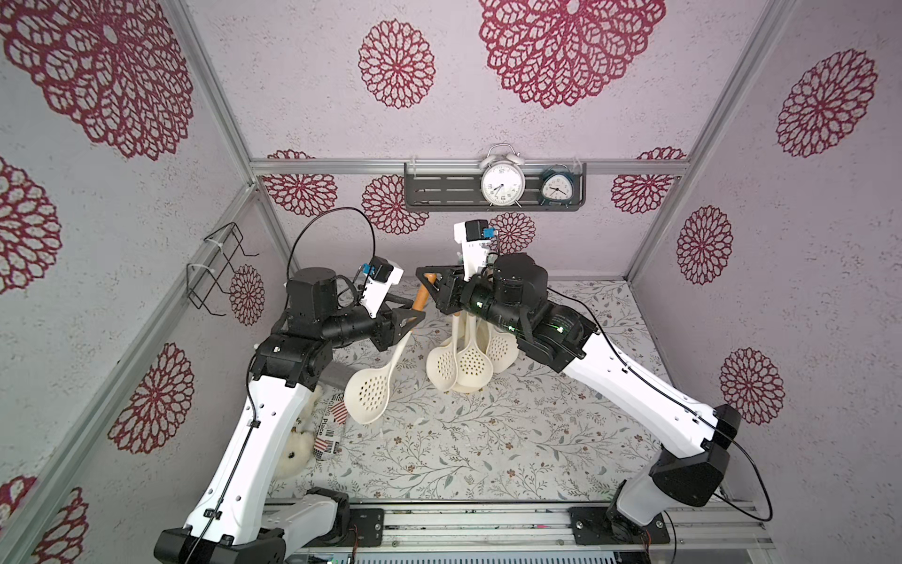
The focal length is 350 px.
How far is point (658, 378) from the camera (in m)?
0.451
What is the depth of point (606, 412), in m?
0.926
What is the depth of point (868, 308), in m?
0.567
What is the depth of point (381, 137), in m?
0.903
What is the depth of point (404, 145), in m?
0.921
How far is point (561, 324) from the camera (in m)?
0.472
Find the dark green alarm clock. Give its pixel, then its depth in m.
(558, 188), 0.915 m
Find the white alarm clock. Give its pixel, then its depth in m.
(503, 180), 0.887 m
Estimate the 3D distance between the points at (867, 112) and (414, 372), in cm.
102.6
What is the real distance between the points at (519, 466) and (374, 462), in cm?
35.2
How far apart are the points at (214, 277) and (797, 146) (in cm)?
123.2
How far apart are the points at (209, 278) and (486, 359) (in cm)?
65.8
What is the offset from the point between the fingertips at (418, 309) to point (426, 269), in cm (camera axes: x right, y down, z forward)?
1.9, -6.5, -7.0
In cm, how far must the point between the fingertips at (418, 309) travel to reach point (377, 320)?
10.6
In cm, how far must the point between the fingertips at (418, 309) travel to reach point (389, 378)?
15.7
